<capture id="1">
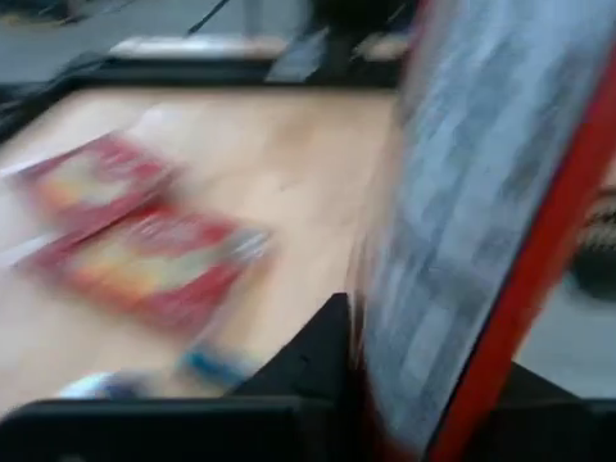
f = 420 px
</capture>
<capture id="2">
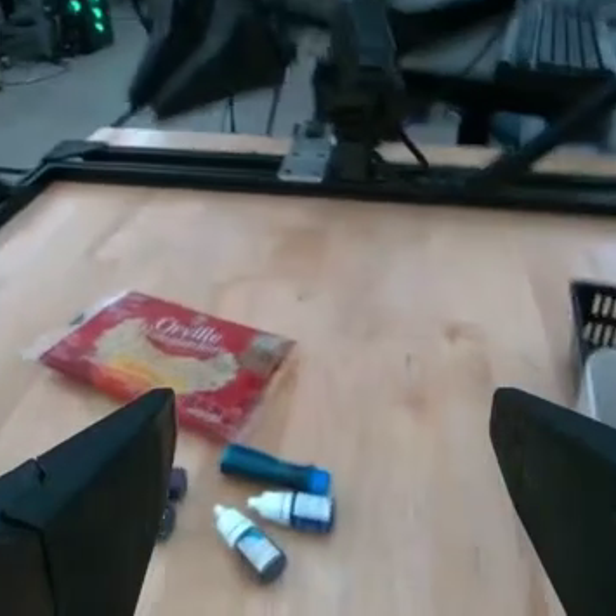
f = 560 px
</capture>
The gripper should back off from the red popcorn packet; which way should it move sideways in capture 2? right
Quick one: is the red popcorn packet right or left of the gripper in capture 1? left
